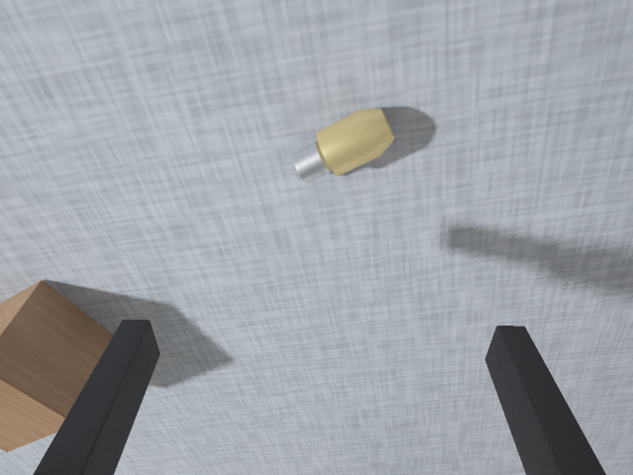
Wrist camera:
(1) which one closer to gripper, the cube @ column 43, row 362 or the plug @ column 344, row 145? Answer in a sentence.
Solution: The jaws are nearer to one of the cube @ column 43, row 362 and the plug @ column 344, row 145, namely the plug.
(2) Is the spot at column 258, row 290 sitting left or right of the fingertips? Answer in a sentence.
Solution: To line up with the spot at column 258, row 290, the gripper must shift left.
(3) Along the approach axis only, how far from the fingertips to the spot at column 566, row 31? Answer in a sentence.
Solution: Ignoring sideways offset, the spot at column 566, row 31 is ahead of the fingertips along the gripper's pointing direction by 8.3 cm.
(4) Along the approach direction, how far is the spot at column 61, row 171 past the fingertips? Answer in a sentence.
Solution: The along-axis distance from the fingertips to the spot at column 61, row 171 works out to 8.0 cm.
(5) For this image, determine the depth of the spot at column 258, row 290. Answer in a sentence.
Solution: The depth of the spot at column 258, row 290 is 22.2 cm.
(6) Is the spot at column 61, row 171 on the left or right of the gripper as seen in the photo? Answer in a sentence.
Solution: The lateral correction needed for the spot at column 61, row 171 is to the left.
